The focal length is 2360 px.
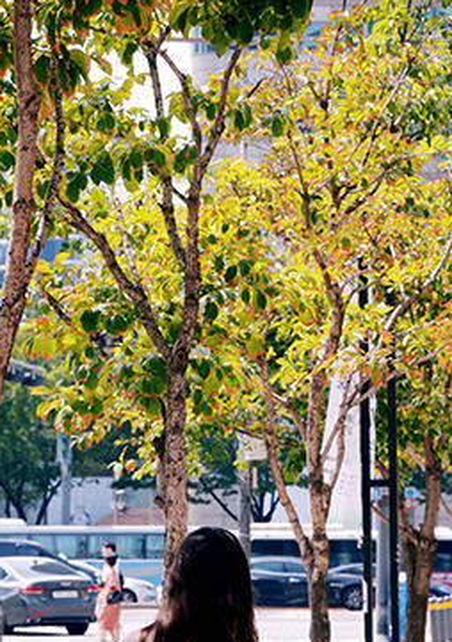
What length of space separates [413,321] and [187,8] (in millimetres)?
9453

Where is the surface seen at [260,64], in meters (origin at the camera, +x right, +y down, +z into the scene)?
(0.24, -1.75, 16.09)

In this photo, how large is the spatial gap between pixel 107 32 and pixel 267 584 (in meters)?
59.4

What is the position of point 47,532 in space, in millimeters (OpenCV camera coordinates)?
(-5405, 6399, 71473)

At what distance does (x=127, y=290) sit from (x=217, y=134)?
2.87ft

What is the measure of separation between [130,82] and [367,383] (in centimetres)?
467

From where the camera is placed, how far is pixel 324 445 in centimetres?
1511

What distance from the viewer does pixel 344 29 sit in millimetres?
16096

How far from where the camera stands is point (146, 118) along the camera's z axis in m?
11.5

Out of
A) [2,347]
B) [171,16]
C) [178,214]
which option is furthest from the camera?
[178,214]

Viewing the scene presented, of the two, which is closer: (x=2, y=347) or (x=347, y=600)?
(x=2, y=347)

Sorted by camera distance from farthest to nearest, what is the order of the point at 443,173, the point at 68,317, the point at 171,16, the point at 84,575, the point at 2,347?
the point at 84,575 > the point at 443,173 > the point at 68,317 > the point at 171,16 > the point at 2,347

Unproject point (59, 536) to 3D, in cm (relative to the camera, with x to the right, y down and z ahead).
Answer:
(-510, 660, 7255)

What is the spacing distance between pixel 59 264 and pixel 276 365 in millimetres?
5412

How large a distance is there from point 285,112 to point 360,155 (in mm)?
727

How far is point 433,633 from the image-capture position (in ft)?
155

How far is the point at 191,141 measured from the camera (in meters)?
12.2

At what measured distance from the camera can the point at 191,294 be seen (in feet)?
36.1

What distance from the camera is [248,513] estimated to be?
2871 inches

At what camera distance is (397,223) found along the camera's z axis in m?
15.7

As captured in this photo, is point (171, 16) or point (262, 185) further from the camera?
point (262, 185)

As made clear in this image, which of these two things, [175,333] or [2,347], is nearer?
[2,347]

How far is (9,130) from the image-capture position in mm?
10451
